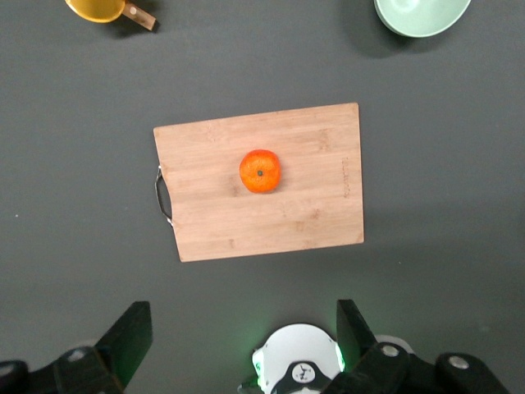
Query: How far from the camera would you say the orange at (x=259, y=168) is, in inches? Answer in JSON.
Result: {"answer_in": 18.5}
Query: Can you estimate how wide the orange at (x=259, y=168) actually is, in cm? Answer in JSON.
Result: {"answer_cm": 6.0}
